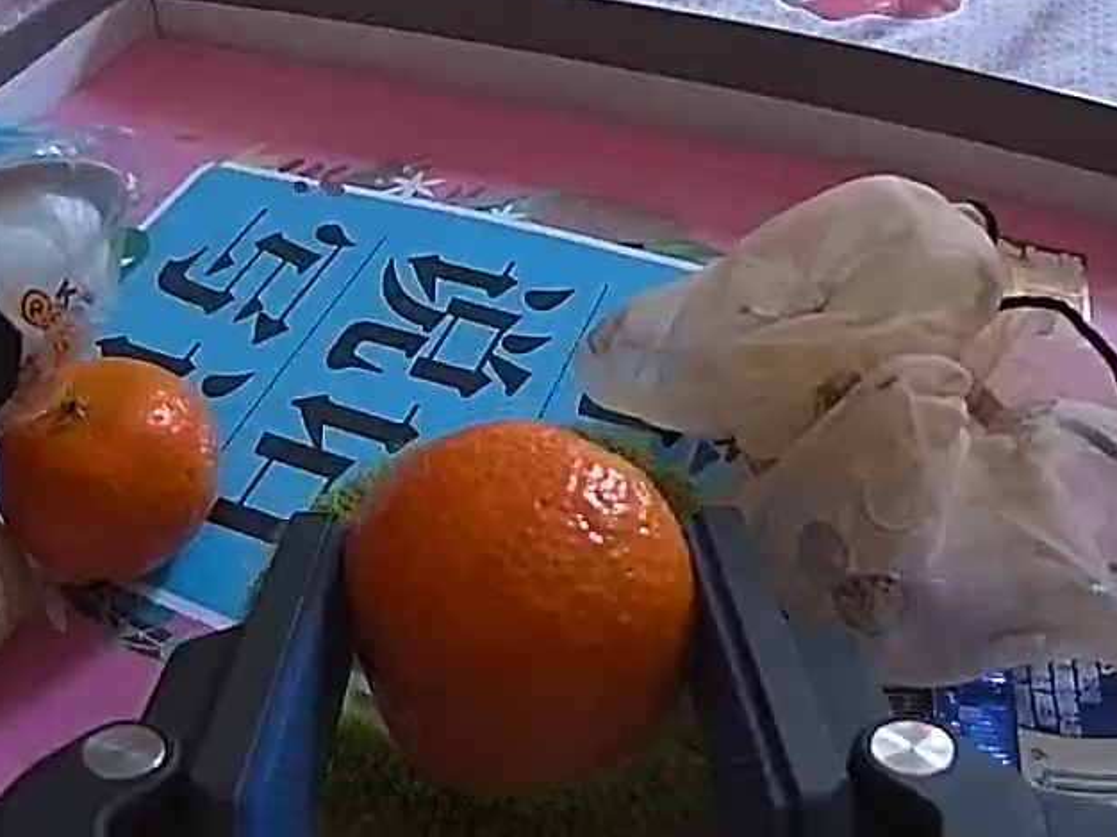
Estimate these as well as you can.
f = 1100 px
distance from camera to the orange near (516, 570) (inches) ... 3.8
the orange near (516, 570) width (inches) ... 1.3
